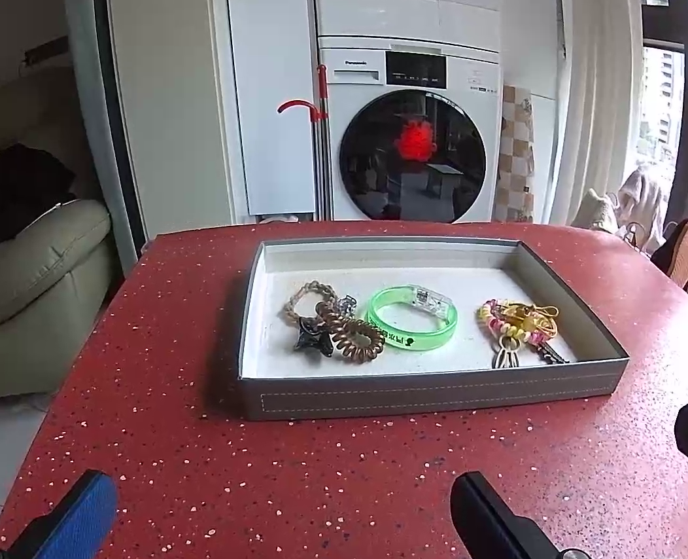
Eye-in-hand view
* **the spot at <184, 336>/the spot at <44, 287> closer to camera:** spot at <184, 336>
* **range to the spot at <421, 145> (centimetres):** 127
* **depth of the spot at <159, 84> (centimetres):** 85
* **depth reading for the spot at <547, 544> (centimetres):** 7
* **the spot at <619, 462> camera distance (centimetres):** 21
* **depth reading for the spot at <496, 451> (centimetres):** 22
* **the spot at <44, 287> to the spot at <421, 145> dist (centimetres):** 115
